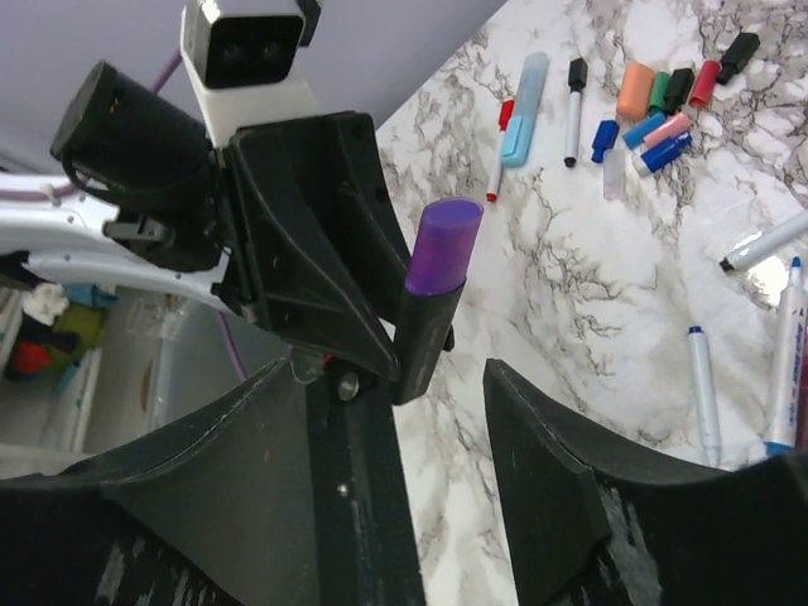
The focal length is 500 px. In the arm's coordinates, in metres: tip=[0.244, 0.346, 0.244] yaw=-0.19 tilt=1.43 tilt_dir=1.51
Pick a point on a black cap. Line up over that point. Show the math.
Black cap: at (745, 44)
Going straight down, the gripper lands at: (649, 473)
Error right in the image: about 0.134 m
Error up in the image: about 0.259 m
Image right, in the arm's axes = (cos(yaw), sin(yaw)) = (cos(-0.19), sin(-0.19)) = (0.982, -0.189)
Image up, in the arm's axes = (-sin(yaw), cos(yaw)) = (0.189, 0.982)
Move = error right * image right + error up * image up = 0.134 * (0.982, -0.189) + 0.259 * (0.189, 0.982) = (0.181, 0.229) m
Goal = tip + move = (0.244, 0.346) + (0.181, 0.229) = (0.425, 0.575) m
Distance to move = sqrt(0.181^2 + 0.229^2) = 0.292 m
Lined up already (within 0.02 m)? 0.292 >= 0.02, so no
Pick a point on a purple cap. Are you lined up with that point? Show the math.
Purple cap: at (450, 221)
Going straight down, the gripper lands at: (649, 473)
Error right in the image: about 0.020 m, after correcting for the viewing angle (in raw pixels, the point is left of the landing spot)
Error up in the image: about 0.051 m
Image right, in the arm's axes = (cos(yaw), sin(yaw)) = (cos(-0.19), sin(-0.19)) = (0.982, -0.189)
Image up, in the arm's axes = (-sin(yaw), cos(yaw)) = (0.189, 0.982)
Move = error right * image right + error up * image up = 0.020 * (0.982, -0.189) + 0.051 * (0.189, 0.982) = (0.029, 0.046) m
Goal = tip + move = (0.244, 0.346) + (0.029, 0.046) = (0.273, 0.392) m
Distance to move = sqrt(0.029^2 + 0.046^2) = 0.054 m
Lined up (within 0.02 m)? 0.054 >= 0.02, so no
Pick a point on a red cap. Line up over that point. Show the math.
Red cap: at (705, 82)
Going straight down, the gripper lands at: (649, 473)
Error right in the image: about 0.105 m
Error up in the image: about 0.249 m
Image right, in the arm's axes = (cos(yaw), sin(yaw)) = (cos(-0.19), sin(-0.19)) = (0.982, -0.189)
Image up, in the arm's axes = (-sin(yaw), cos(yaw)) = (0.189, 0.982)
Move = error right * image right + error up * image up = 0.105 * (0.982, -0.189) + 0.249 * (0.189, 0.982) = (0.150, 0.225) m
Goal = tip + move = (0.244, 0.346) + (0.150, 0.225) = (0.394, 0.571) m
Distance to move = sqrt(0.150^2 + 0.225^2) = 0.270 m
Lined up already (within 0.02 m)? 0.270 >= 0.02, so no
